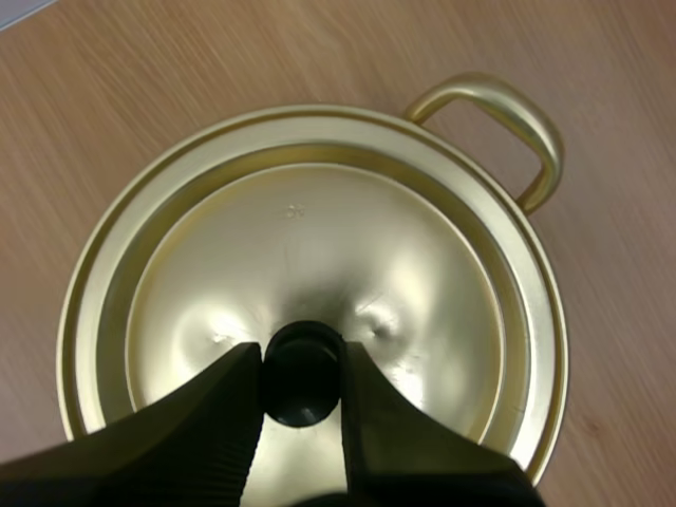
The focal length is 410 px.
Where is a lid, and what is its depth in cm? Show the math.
Pixel: (334, 216)
Opposite edges: (91, 238), (554, 282)
Apparent size = √((554 − 91)² + (282 − 238)²) = 465 px
Real size ≈ 15.8 cm
Distance = focal length × real size / apparent size = 410 × 15.8 / 465 = 13.9 cm
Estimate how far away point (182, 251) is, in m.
0.146
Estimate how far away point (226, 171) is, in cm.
14.3
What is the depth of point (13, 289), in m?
0.204
